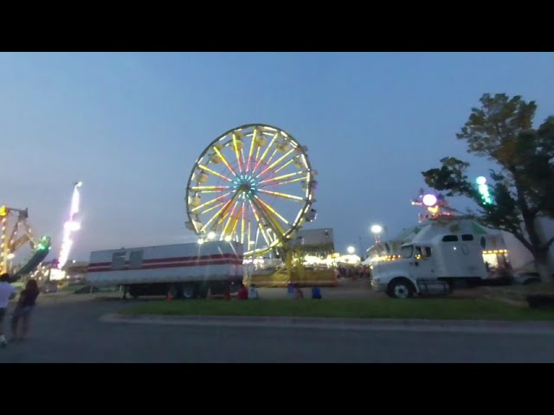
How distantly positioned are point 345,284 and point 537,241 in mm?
19523

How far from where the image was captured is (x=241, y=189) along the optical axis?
1271 inches

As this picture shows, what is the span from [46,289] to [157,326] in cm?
3654

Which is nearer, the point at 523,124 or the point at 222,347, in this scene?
the point at 222,347

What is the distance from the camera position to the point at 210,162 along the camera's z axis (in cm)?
3378

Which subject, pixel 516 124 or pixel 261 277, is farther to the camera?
pixel 261 277

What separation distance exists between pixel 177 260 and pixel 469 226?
1660 cm

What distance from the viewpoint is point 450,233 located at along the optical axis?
16.8 meters

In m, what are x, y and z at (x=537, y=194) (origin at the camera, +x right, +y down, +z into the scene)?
(10.04, -0.48, 13.90)

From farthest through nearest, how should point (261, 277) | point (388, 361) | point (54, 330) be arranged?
point (261, 277)
point (54, 330)
point (388, 361)

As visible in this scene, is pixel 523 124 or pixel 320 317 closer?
pixel 320 317

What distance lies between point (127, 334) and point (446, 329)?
26.7 ft

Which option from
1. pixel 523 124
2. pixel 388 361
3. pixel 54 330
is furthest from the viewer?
pixel 523 124

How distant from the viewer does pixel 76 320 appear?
12.8 m

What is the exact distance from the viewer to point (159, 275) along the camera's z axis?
23.0 m

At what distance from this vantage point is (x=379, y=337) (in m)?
8.26

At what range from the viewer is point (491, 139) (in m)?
16.2

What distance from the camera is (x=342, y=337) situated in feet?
27.3

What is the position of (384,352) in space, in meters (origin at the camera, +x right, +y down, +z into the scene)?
(2.00, 2.69, 6.70)

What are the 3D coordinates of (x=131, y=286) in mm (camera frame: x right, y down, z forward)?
(-9865, 5357, 24438)

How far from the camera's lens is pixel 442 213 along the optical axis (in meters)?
18.3

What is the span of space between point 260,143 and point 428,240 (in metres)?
19.5

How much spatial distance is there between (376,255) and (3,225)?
1852 inches
